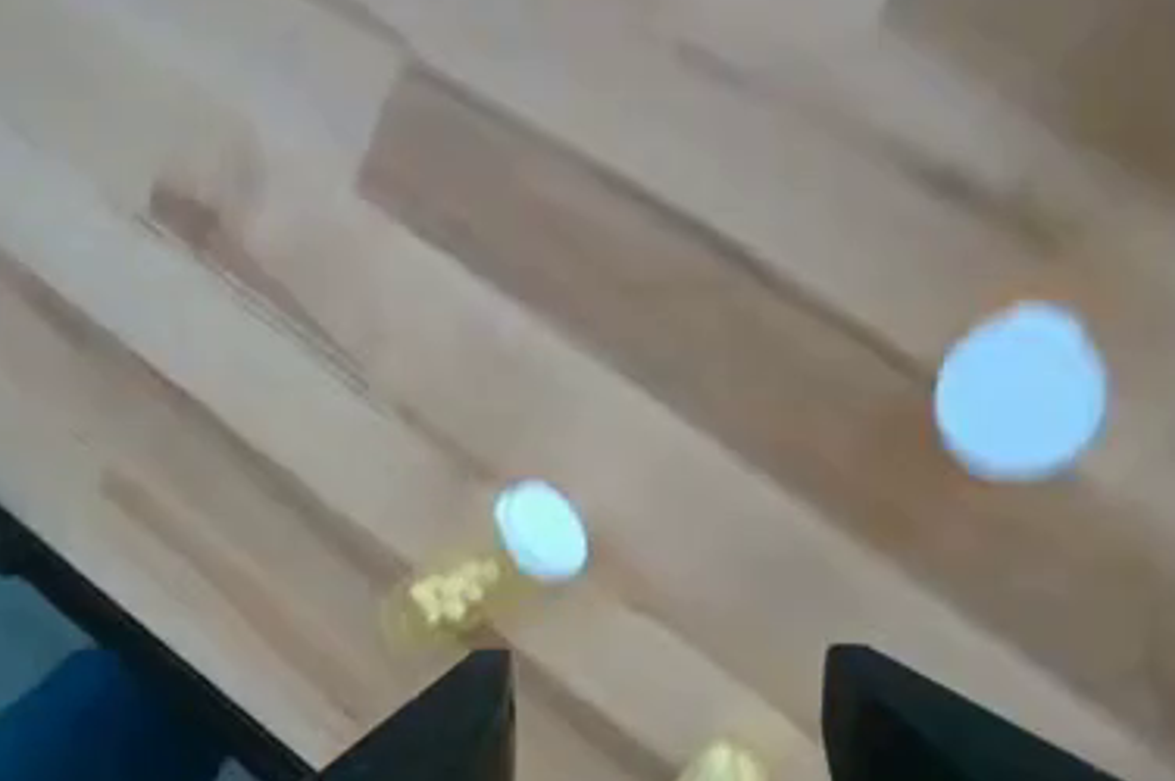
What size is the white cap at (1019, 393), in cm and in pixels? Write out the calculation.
Real size ~ 2.7 cm
Opposite edges: (984, 324), (1057, 469)
Size in the image = sqrt((1057 - 984)**2 + (469 - 324)**2) = 162 px
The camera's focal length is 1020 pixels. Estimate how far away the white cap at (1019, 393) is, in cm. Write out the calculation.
Distance = focal length * real size / size in the image = 1020 * 2.7 / 162 = 17.0 cm
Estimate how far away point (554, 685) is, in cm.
30.5
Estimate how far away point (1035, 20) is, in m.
0.21
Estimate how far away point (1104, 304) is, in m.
0.22
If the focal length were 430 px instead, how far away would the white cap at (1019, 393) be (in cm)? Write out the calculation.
Distance = focal length * real size / size in the image = 430 * 2.7 / 162 = 7.2 cm
